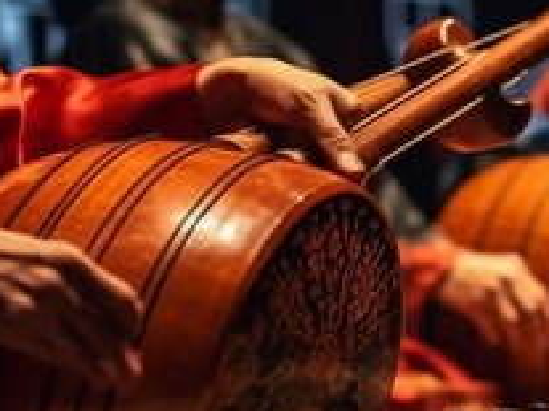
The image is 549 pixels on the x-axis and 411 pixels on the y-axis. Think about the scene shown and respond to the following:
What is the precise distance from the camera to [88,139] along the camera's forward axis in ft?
9.25

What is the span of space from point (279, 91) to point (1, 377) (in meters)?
0.62

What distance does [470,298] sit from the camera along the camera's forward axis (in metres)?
3.81

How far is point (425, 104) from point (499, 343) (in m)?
1.09

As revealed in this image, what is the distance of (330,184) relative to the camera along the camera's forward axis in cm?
229

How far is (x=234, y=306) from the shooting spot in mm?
2134

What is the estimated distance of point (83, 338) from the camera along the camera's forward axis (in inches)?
79.6

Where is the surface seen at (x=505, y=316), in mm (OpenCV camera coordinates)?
(377, 182, 3758)

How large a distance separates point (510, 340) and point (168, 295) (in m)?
1.72

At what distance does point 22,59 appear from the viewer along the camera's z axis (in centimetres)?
482

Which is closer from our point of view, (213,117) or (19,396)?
(19,396)

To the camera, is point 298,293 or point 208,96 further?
point 208,96

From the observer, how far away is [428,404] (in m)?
3.73

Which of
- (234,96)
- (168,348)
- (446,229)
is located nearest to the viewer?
(168,348)

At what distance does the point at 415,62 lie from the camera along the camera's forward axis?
298 cm

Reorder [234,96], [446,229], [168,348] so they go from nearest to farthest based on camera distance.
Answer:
[168,348], [234,96], [446,229]

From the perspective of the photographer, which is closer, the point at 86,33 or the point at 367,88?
the point at 367,88

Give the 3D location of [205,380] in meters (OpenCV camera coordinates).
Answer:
(-0.06, 0.16, 2.13)

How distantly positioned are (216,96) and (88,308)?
0.76 meters

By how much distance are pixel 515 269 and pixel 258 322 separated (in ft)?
5.39

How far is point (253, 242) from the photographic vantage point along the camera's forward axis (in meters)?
2.17

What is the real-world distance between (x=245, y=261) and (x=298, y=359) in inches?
6.4

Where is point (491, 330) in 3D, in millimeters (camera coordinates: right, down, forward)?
(360, 206, 3814)
